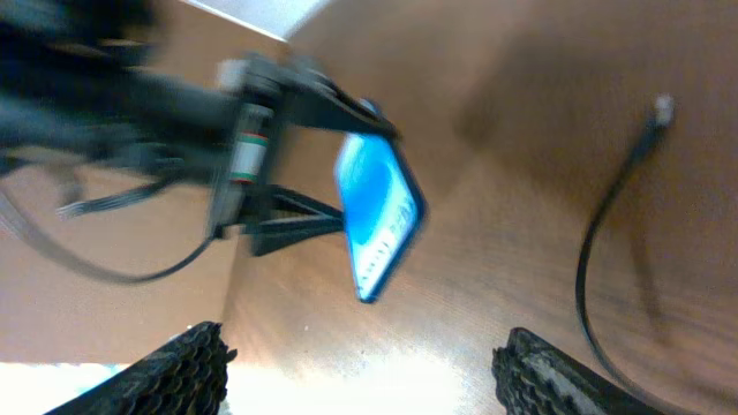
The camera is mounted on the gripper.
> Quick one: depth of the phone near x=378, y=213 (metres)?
The camera is 0.223 meters from the phone near x=378, y=213.
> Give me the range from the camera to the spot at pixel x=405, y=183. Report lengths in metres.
Approximately 0.205 meters.
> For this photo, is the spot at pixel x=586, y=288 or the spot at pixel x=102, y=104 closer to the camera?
The spot at pixel x=102, y=104 is nearer the lens.
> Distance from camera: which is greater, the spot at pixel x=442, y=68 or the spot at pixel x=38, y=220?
The spot at pixel x=38, y=220 is further away.
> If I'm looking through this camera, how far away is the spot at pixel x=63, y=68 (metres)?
It's roughly 0.173 meters from the lens.
